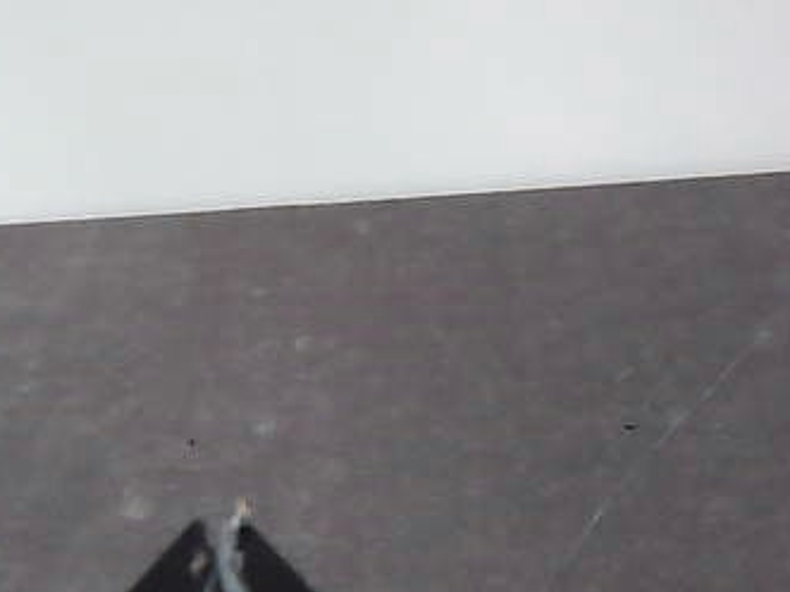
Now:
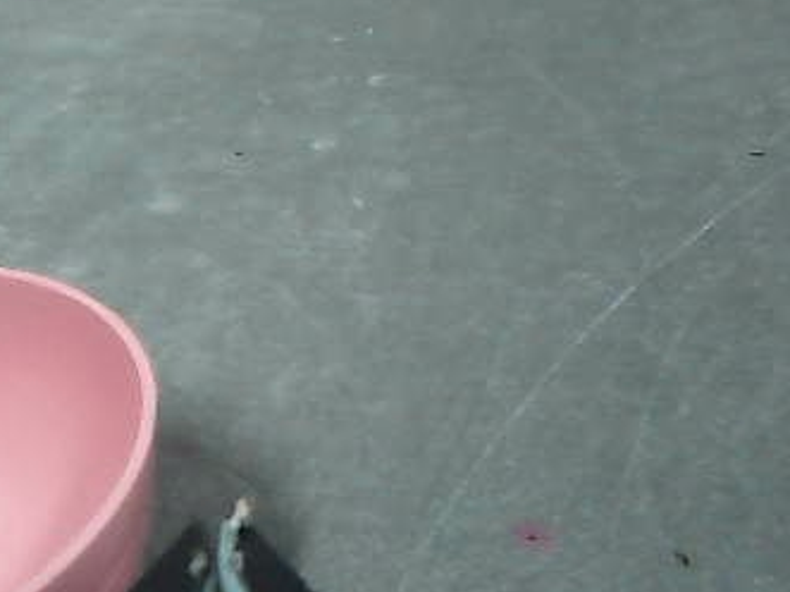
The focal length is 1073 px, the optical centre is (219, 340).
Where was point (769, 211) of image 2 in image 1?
[646, 495]
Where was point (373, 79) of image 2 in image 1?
[299, 344]
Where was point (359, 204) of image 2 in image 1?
[306, 500]
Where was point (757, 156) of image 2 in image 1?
[631, 430]
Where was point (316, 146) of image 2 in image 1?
[259, 430]
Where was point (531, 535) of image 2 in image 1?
out of view
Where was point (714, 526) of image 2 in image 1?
out of view
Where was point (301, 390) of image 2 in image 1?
out of view
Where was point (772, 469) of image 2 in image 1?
out of view
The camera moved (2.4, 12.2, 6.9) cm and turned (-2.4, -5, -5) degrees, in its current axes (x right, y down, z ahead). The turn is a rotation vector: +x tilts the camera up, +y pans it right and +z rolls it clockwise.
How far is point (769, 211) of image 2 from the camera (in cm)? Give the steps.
In image 1: (646, 495)
Lens distortion: small
Corrected for the turn = (646, 495) rotated by (2.4, 5, 5) degrees = (742, 496)
Shift in y = 496 - 211 = 285 px
Pixels from centre = 496 - 340 = 156 px
Depth = (focal length · move down - pixels from centre · move ahead) / shift = (1073 · 12.2 - 156 · 6.9) / 285 = (13090.6 - 1076.4) / 285 = 12014.2 / 285 = 42.2 cm
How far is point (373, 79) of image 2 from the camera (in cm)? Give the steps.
In image 1: (299, 344)
Lens distortion: small
Corrected for the turn = (299, 344) rotated by (2.4, 5, 5) degrees = (395, 310)
Shift in y = 310 - 79 = 231 px
Pixels from centre = 310 - 340 = -30 px
Depth = (focal length · move down - pixels from centre · move ahead) / shift = (1073 · 12.2 - (-30) · 6.9) / 231 = (13090.6 - (-207)) / 231 = 13297.6 / 231 = 57.6 cm
